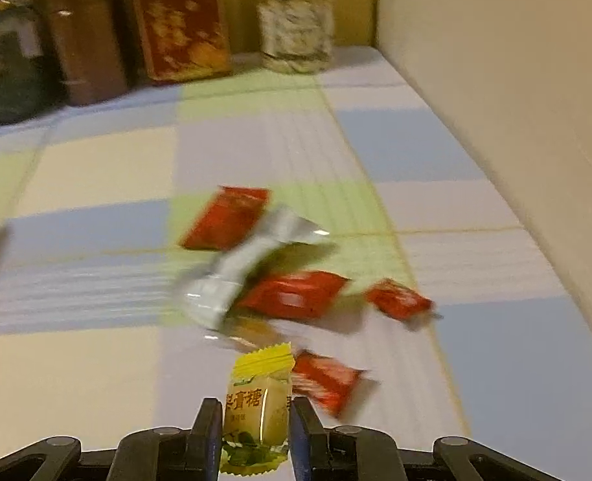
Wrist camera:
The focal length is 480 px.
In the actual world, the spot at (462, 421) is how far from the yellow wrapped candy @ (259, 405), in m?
About 0.169 metres, straight-line.

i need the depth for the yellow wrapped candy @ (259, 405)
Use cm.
Maybe 13.6 centimetres.

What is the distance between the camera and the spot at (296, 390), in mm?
About 259 millimetres from the camera.

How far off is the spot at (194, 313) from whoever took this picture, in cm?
The depth is 31.5 centimetres.

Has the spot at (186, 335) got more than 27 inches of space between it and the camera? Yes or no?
no

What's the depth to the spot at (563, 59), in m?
Its depth is about 0.305 metres.

